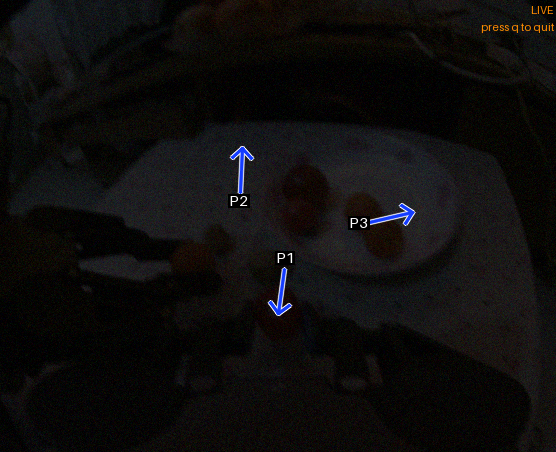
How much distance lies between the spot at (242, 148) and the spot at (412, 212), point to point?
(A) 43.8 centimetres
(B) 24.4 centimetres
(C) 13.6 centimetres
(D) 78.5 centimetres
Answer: B
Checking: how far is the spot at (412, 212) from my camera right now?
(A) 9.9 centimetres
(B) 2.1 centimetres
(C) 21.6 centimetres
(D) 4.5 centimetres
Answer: C
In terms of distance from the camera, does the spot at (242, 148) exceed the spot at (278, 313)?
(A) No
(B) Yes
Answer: B
